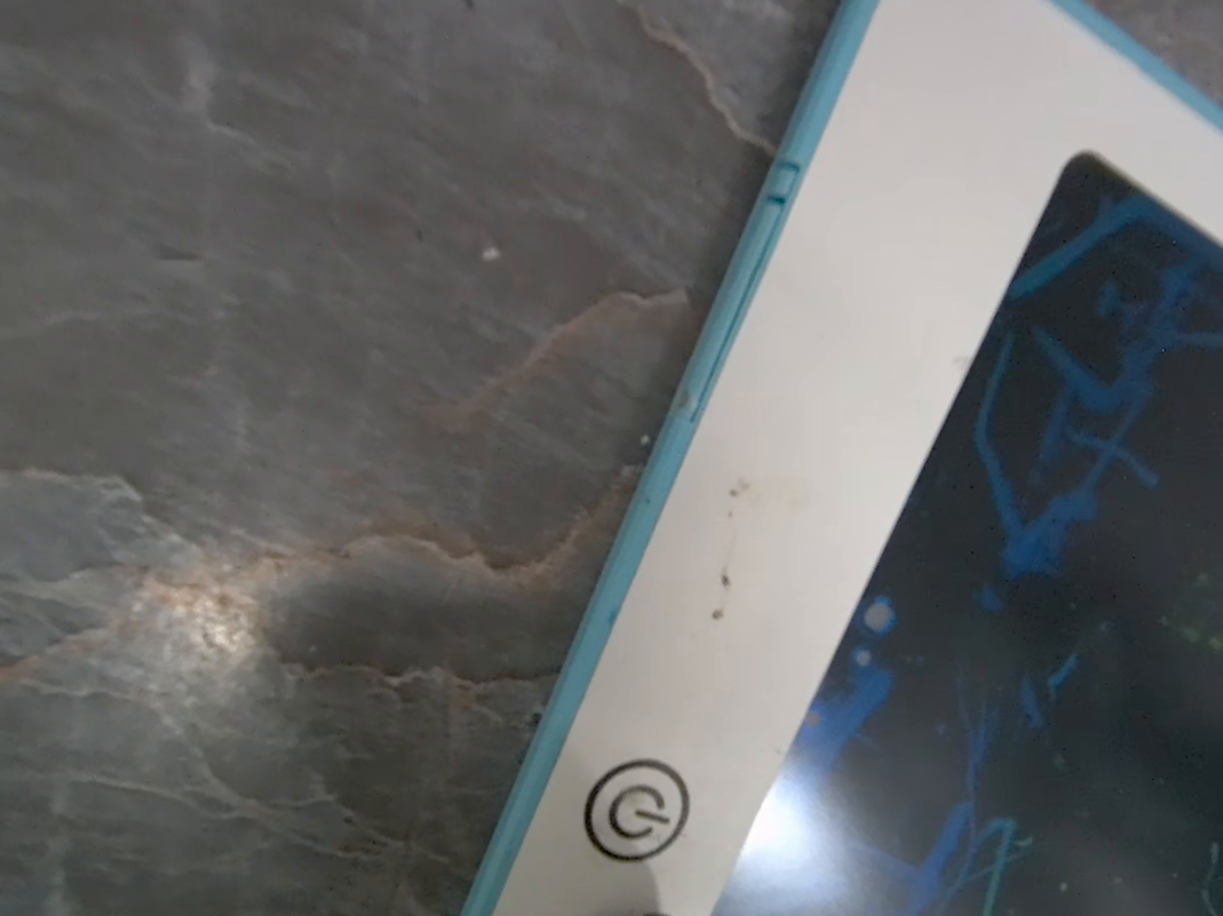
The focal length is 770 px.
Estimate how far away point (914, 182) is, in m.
0.083
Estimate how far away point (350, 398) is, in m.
0.080
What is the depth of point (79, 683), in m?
0.082
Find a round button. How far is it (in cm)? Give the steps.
Location: (641, 797)
Endpoints: (586, 810), (688, 810)
Size in pixels = 688 - 586 = 102 px
Real size: about 1.3 cm
Depth = focal length * real size / size in pixels = 770 * 1.3 / 102 = 9.8 cm
